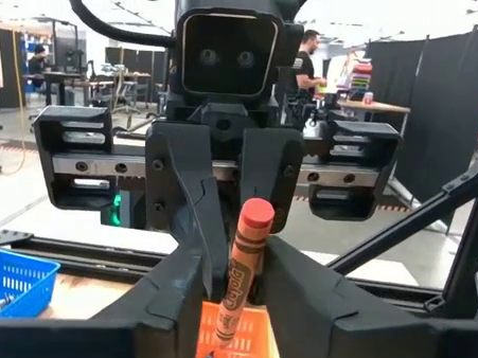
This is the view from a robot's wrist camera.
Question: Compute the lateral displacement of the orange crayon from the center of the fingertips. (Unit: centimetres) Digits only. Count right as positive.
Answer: 0.4

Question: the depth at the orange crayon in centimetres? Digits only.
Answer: 8.9

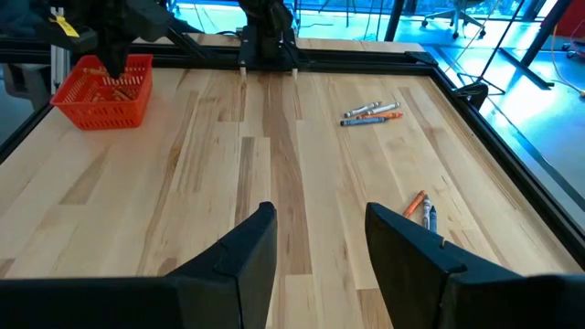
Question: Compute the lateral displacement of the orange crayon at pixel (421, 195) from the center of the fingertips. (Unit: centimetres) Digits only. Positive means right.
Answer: 15.7

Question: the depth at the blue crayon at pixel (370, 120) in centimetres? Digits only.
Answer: 52.0

